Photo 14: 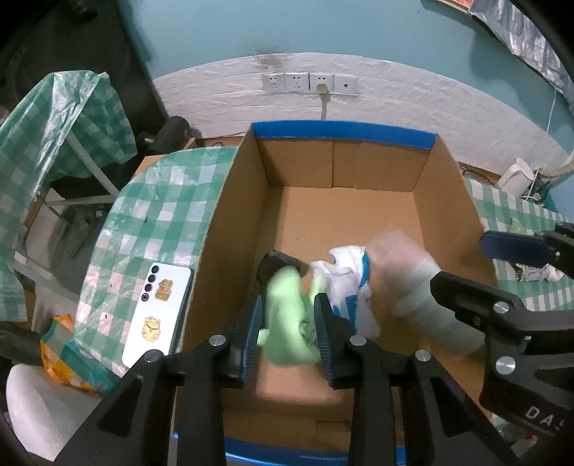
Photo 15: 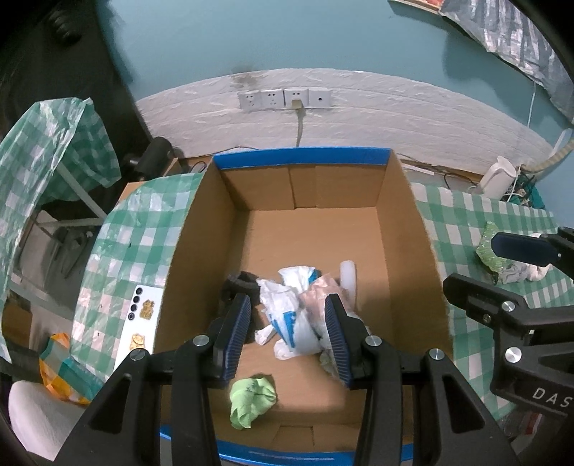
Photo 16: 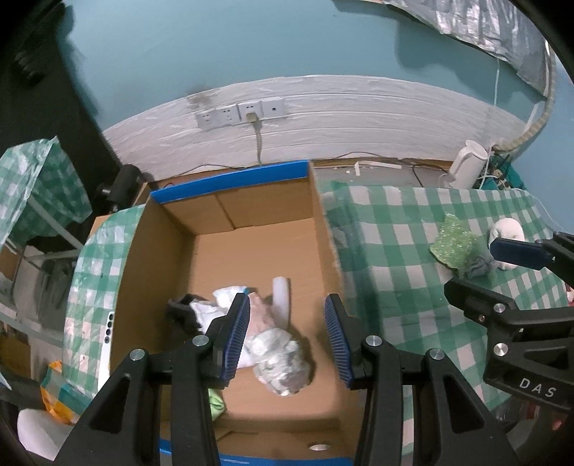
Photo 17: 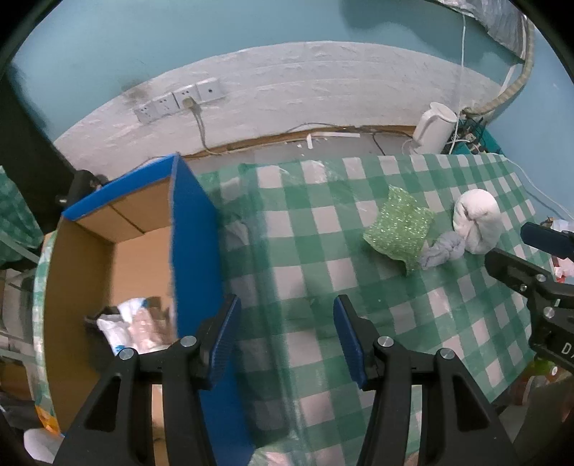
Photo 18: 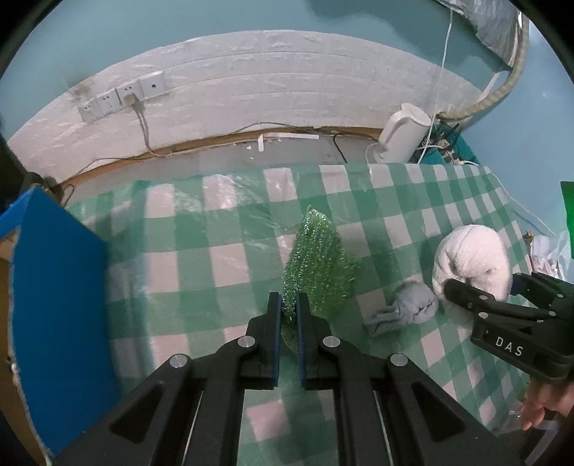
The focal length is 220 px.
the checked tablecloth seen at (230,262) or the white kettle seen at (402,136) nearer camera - The checked tablecloth.
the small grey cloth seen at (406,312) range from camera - 165 millimetres.
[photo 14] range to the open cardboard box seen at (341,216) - 280 millimetres.
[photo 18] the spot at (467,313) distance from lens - 133 millimetres.
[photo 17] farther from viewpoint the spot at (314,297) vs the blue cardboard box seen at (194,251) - The spot at (314,297).
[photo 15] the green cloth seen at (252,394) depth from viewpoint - 181 millimetres.
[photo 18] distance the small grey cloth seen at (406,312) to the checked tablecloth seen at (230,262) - 159 millimetres.
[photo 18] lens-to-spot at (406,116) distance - 525 millimetres.
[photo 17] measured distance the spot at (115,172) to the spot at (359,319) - 1145 millimetres.
